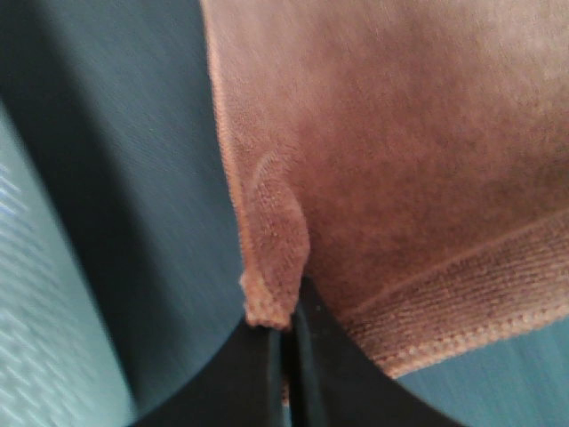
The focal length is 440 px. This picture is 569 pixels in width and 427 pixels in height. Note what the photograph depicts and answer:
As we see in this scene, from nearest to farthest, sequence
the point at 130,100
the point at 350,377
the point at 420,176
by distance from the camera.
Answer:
1. the point at 350,377
2. the point at 420,176
3. the point at 130,100

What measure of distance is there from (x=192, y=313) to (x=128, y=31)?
152 mm

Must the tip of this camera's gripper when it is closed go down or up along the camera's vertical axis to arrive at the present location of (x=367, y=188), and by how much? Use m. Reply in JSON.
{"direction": "up", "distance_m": 0.034}

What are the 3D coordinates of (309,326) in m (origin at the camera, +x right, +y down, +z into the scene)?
(0.005, 0.027, 0.090)

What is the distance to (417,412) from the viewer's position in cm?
6.2

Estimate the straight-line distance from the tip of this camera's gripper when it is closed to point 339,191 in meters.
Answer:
0.10

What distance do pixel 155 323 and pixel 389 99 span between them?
175 mm

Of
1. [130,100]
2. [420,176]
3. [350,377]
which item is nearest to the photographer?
[350,377]

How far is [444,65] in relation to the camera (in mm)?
204

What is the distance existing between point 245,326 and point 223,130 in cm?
13.6

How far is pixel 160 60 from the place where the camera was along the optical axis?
22.1cm

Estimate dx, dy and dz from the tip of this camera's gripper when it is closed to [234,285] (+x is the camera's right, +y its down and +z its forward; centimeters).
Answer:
(-2.7, 1.8, 12.1)

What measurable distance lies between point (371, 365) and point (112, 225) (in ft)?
0.64

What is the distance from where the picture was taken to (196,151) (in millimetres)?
228

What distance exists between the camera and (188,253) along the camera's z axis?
239 mm

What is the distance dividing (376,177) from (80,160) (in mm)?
153

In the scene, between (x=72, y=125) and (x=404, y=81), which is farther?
(x=72, y=125)

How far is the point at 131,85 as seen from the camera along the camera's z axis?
22.4 cm

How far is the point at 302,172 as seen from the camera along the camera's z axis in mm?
208

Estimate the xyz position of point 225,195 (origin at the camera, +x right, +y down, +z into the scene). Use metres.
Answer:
(-0.030, 0.001, 0.232)

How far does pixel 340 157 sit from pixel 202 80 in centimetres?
8.0

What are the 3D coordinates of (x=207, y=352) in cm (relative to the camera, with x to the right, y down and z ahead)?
(-4.3, 9.0, 25.1)

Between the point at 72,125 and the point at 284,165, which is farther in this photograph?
the point at 72,125

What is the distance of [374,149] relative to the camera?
0.21m

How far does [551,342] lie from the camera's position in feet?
0.77

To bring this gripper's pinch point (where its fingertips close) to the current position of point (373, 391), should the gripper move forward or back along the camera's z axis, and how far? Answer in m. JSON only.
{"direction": "back", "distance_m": 0.053}
